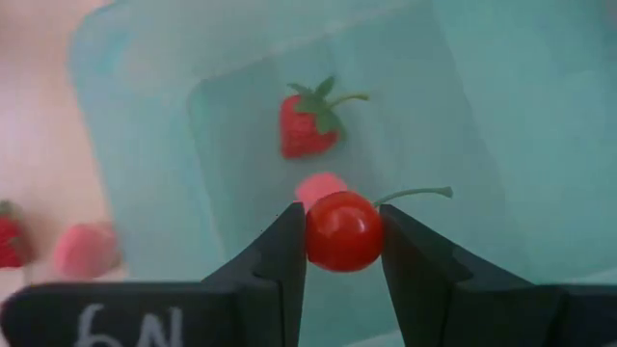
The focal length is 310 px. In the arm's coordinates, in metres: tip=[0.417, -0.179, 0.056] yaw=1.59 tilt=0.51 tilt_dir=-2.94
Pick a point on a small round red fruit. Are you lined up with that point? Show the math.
Small round red fruit: at (343, 221)
Spot straight below the gripper: (338, 226)
Error right in the image ≈ 0.002 m
Error up in the image ≈ 0.002 m
Image right, in the arm's axes = (cos(yaw), sin(yaw)) = (cos(1.59), sin(1.59)) = (-0.019, 1.000)
Image up, in the arm's axes = (-sin(yaw), cos(yaw)) = (-1.000, -0.019)
Move = error right × image right + error up × image up = 0.002 × (-0.019, 1.000) + 0.002 × (-1.000, -0.019) = (-0.002, 0.002) m
Target = tip + move = (0.417, -0.179) + (-0.002, 0.002) = (0.415, -0.177) m
Length of the move = √((-0.002)² + 0.002²) = 0.003 m
Lined up (within 0.02 m)? 0.003 < 0.02, so yes
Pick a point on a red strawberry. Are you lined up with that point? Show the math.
Red strawberry: at (311, 125)
Spot straight below the gripper: (338, 226)
Error right in the image ≈ -0.012 m
Error up in the image ≈ 0.046 m
Image right, in the arm's axes = (cos(yaw), sin(yaw)) = (cos(1.59), sin(1.59)) = (-0.019, 1.000)
Image up, in the arm's axes = (-sin(yaw), cos(yaw)) = (-1.000, -0.019)
Move = error right × image right + error up × image up = -0.012 × (-0.019, 1.000) + 0.046 × (-1.000, -0.019) = (-0.046, -0.013) m
Target = tip + move = (0.417, -0.179) + (-0.046, -0.013) = (0.371, -0.192) m
Length of the move = √((-0.046)² + (-0.013)²) = 0.048 m
Lined up (within 0.02 m)? 0.048 ≥ 0.02, so no
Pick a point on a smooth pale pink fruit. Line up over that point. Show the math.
Smooth pale pink fruit: at (87, 253)
Spot straight below the gripper: (338, 226)
Error right in the image ≈ -0.132 m
Error up in the image ≈ -0.017 m
Image right, in the arm's axes = (cos(yaw), sin(yaw)) = (cos(1.59), sin(1.59)) = (-0.019, 1.000)
Image up, in the arm's axes = (-sin(yaw), cos(yaw)) = (-1.000, -0.019)
Move = error right × image right + error up × image up = -0.132 × (-0.019, 1.000) + (-0.017) × (-1.000, -0.019) = (0.020, -0.132) m
Target = tip + move = (0.417, -0.179) + (0.020, -0.132) = (0.437, -0.311) m
Length of the move = √(0.020² + (-0.132)²) = 0.134 m
Lined up to begin with (within 0.02 m)? 0.134 ≥ 0.02, so no
